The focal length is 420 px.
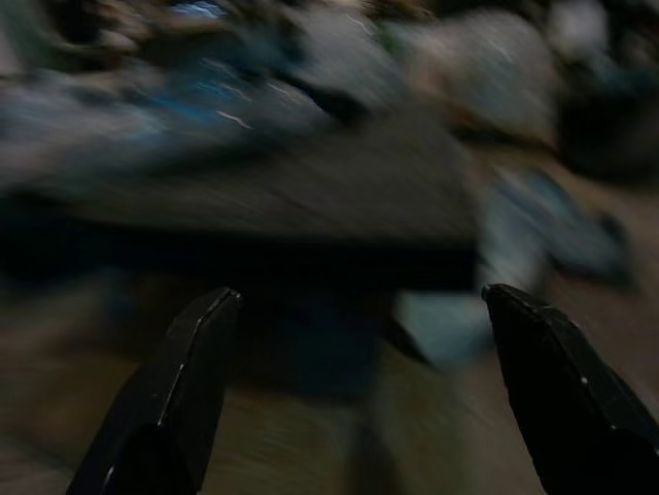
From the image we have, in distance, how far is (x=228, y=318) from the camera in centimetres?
9.5

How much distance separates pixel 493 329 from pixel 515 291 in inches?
0.54

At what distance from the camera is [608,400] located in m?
0.07

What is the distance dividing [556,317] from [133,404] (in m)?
0.08

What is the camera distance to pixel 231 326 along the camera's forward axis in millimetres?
98

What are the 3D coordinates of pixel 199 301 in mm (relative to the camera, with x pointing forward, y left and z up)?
(91, 29, -12)

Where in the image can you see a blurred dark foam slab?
[300, 196]

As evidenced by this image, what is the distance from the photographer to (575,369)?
72 millimetres

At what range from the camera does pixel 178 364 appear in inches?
2.86

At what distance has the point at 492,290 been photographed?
101mm

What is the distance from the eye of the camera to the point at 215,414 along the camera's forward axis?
8.8 centimetres

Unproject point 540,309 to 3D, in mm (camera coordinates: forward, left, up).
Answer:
(85, -41, -13)

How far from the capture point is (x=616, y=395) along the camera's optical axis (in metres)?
0.07
